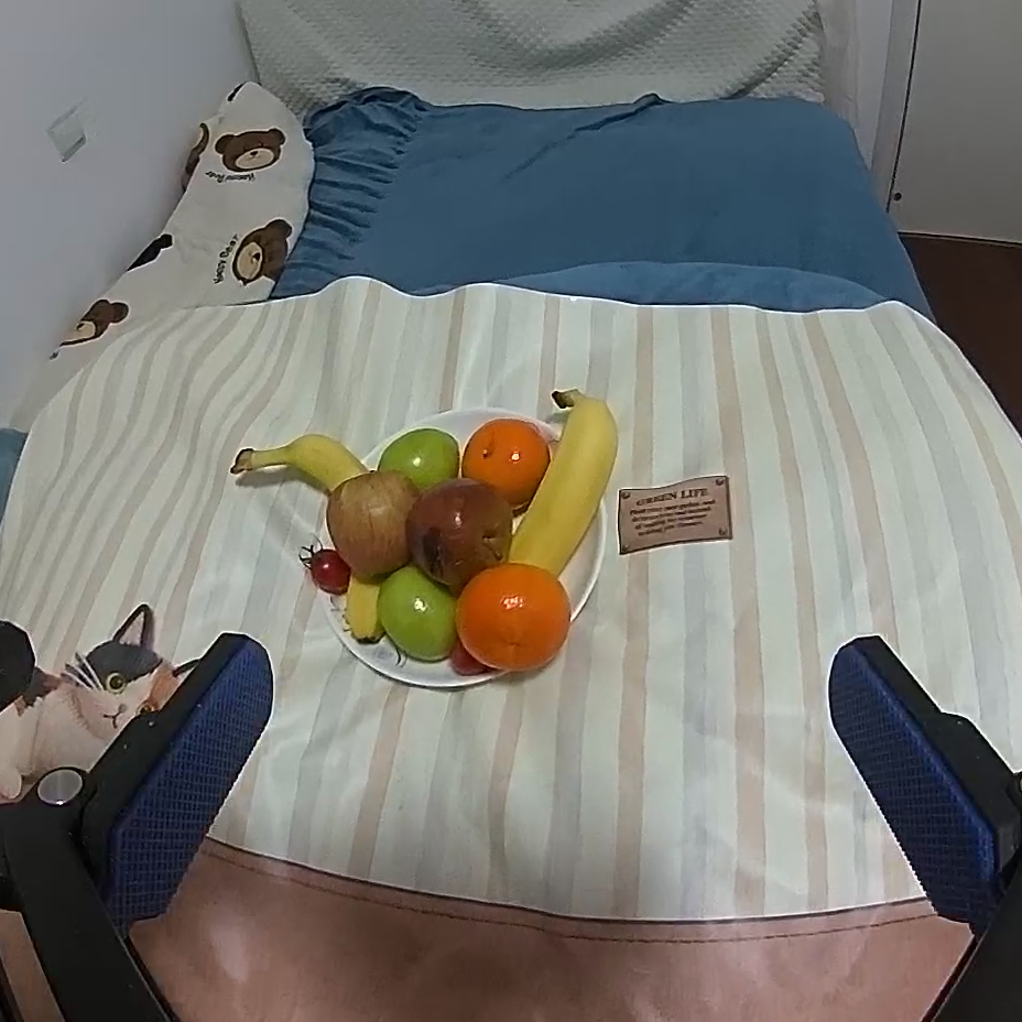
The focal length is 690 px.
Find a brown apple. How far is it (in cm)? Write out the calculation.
Position in the image: (373, 522)
Edge pixels: (361, 580), (377, 472)
Apparent size = √((377 - 361)² + (580 - 472)²) = 109 px
Physical size ≈ 6.8 cm
Distance = focal length · physical size / apparent size = 690 · 6.8 / 109 = 43.0 cm
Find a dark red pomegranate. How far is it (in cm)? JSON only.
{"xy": [460, 531], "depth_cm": 37.2}
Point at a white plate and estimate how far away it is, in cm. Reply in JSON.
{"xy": [583, 568], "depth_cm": 41.2}
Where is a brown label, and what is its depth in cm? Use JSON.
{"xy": [675, 519], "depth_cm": 41.6}
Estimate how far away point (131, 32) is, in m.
1.038
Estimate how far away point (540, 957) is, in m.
0.280
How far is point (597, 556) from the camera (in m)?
0.413
